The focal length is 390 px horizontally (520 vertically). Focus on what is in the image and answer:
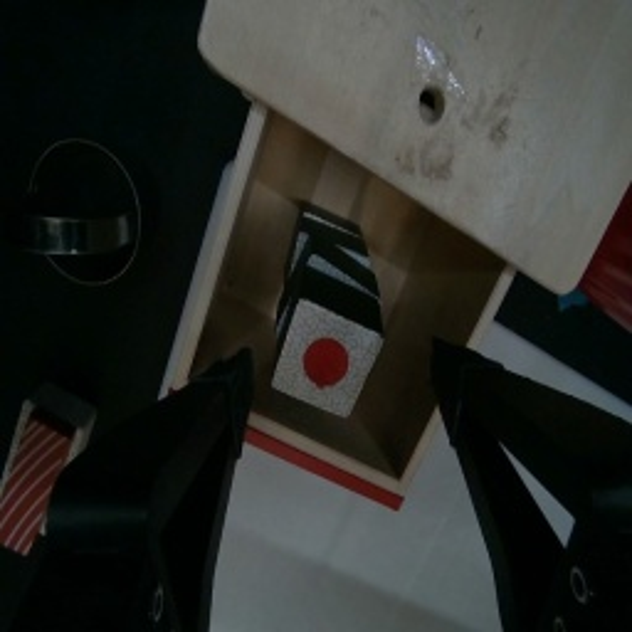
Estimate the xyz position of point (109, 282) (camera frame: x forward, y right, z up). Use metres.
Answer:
(0.242, -0.132, 0.016)

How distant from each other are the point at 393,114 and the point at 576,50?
0.07 metres

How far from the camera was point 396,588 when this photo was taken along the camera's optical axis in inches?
12.74

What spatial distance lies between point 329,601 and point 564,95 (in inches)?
12.27

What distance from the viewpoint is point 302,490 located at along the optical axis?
0.29 m

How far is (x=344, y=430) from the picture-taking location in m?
0.18

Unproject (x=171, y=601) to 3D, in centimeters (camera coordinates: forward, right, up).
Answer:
(8.1, -3.1, -4.5)

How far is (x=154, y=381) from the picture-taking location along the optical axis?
0.855 feet

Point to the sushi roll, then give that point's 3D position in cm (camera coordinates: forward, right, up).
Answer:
(324, 317), at (13.2, 0.2, 0.0)

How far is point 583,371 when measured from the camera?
286 millimetres

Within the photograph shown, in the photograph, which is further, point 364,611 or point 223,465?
point 364,611

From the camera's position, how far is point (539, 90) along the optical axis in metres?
0.13

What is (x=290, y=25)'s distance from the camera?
12.4 cm

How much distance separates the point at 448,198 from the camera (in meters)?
0.14

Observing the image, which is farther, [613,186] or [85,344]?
[85,344]

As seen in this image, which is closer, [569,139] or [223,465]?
[223,465]

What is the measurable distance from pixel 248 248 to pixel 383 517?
189mm

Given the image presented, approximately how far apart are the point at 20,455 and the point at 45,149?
14.1 cm
